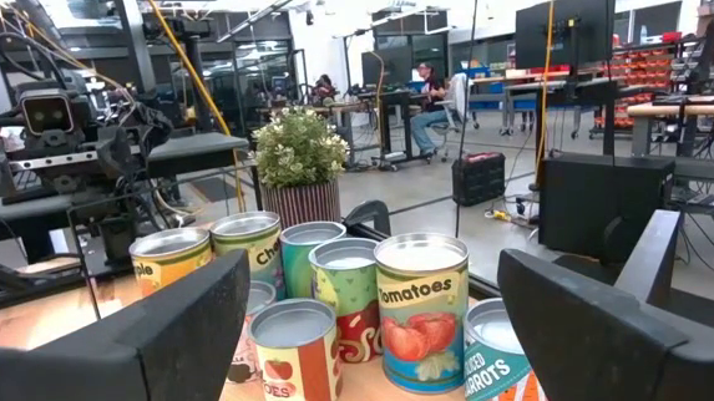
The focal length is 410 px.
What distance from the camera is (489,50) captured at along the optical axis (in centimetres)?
506.3

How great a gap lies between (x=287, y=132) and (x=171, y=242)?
30.7 cm

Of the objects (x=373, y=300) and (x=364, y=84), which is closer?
(x=373, y=300)

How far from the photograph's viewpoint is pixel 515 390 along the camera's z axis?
0.252 meters

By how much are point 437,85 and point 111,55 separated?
387.3 centimetres

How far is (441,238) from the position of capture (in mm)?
314

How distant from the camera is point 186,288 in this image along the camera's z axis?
0.078 metres

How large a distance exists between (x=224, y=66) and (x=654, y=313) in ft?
16.616

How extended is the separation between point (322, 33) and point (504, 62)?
7.520 feet

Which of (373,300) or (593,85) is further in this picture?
(593,85)

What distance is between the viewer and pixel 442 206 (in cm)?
357.1

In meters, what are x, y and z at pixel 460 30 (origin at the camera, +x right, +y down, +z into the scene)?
(1.323, -2.184, 5.198)

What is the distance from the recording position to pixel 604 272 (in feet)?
7.247

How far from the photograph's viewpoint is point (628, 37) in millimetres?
4565

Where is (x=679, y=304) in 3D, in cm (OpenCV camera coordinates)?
(146.5, 47.2, 188.8)

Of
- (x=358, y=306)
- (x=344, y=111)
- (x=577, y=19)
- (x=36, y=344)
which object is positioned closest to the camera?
(x=358, y=306)

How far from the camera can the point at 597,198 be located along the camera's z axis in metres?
2.299

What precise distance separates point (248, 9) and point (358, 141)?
208.9 cm

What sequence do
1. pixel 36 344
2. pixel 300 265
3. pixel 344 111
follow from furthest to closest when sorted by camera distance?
pixel 344 111
pixel 36 344
pixel 300 265

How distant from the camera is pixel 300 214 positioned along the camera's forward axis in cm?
65.5

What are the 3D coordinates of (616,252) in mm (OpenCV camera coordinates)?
(1420, 283, 2265)

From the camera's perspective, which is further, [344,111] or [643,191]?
[344,111]

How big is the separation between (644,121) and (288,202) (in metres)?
2.600
